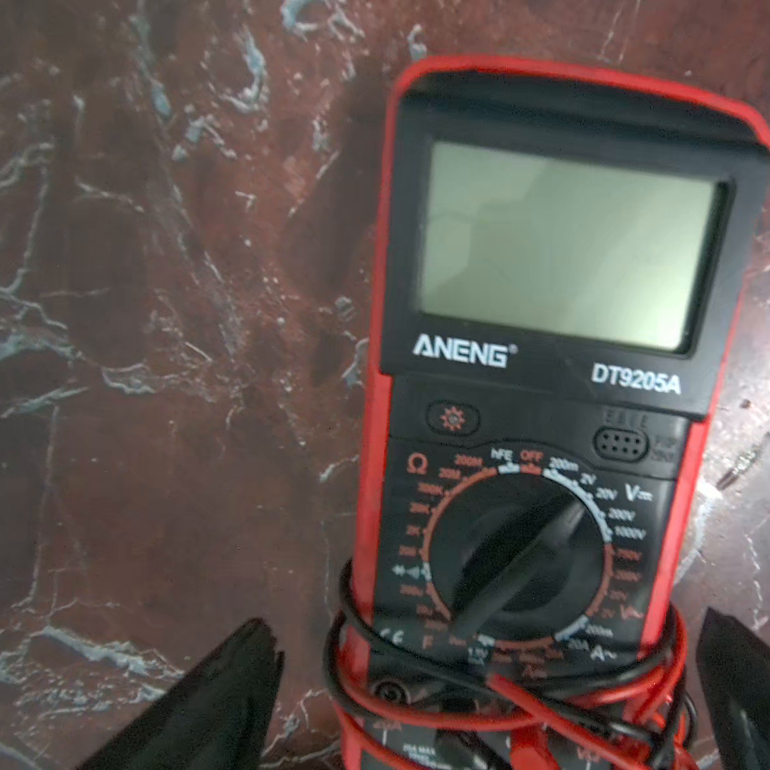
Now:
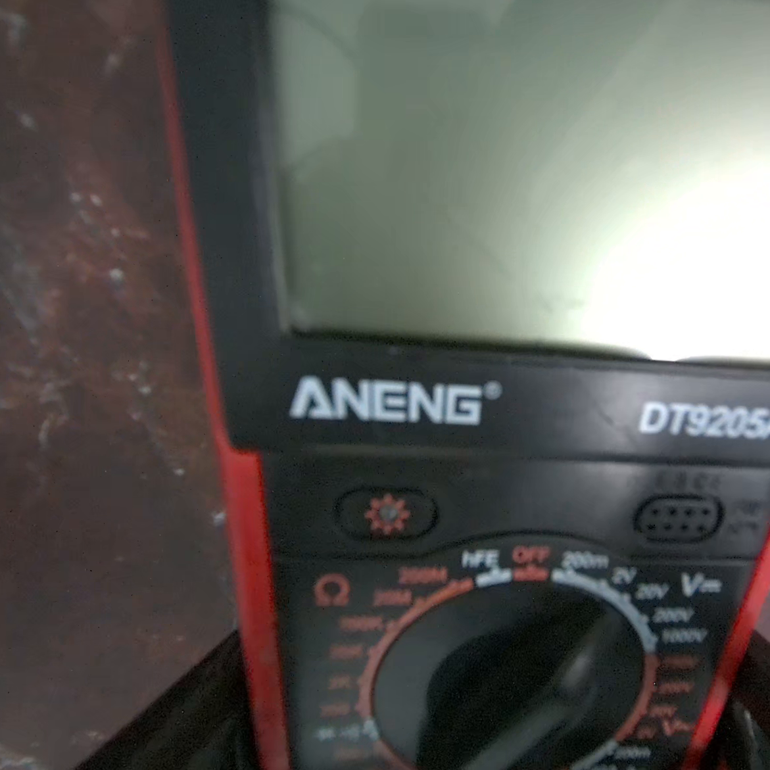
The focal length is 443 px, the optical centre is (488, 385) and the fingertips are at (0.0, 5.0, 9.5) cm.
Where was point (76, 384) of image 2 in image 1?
[251, 386]
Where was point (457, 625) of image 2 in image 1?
[486, 501]
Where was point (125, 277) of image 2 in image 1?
[285, 322]
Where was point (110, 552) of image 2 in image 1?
[254, 501]
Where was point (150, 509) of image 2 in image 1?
[283, 469]
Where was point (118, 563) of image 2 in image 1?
[258, 509]
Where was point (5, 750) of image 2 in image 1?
[167, 661]
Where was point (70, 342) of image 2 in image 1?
[251, 361]
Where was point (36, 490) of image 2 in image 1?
[219, 455]
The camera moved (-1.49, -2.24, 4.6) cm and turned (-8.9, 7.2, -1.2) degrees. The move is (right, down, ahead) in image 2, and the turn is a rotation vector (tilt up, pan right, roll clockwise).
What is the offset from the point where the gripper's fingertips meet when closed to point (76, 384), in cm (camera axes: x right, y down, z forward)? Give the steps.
Match in image 1: (251, 386)
Lens distortion: small
Corrected for the turn = (251, 386) rotated by (8.9, -7.2, 1.2) degrees = (171, 308)
Shift in x = 171 − 76 = 95 px
Pixels from centre = 171 − 488 = -317 px
Depth = (focal length × move right − pixels from centre × move ahead) / shift = (443 × (-1.49) − (-317) × 4.6) / 95 = (-660.07 − (-1458.2)) / 95 = 798.13 / 95 = 8.4 cm
Right of the camera = (x − centre x) × depth / focal length = (76 − 488) × 8.4 / 443 = -7.8 cm
Down from the camera = (y − centre y) × depth / focal length = (384 − 385) × 8.4 / 443 = 0.0 cm
From the fingertips = (right, down, depth) − fingertips = (-7.8, 0.0, 8.4) − (0.0, 5.0, 9.5) = (-7.8, -5.0, -1.1) cm
Between the fingers? no
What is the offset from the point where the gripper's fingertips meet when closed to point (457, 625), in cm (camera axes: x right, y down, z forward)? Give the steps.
Match in image 1: (486, 501)
Lens distortion: small
Corrected for the turn = (486, 501) rotated by (8.9, -7.2, 1.2) degrees = (429, 430)
Shift in y = 430 − 625 = -195 px
Pixels from centre = 430 − 385 = 45 px
Depth = (focal length × move down − pixels from centre × move ahead) / shift = (443 × (-2.24) − 45 × 4.6) / (-195) = (-992.32 − 207) / (-195) = -1199.32 / (-195) = 6.2 cm
Right of the camera ≈ -0.4 cm
Down from the camera ≈ 3.1 cm
From the fingertips = (right, down, depth) − fingertips = (-0.4, 3.1, 6.2) − (0.0, 5.0, 9.5) = (-0.4, -1.9, -3.3) cm
Between the fingers? no
